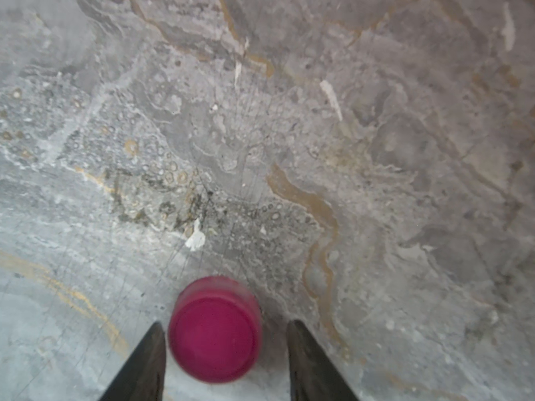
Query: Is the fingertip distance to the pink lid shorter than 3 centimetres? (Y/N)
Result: Y
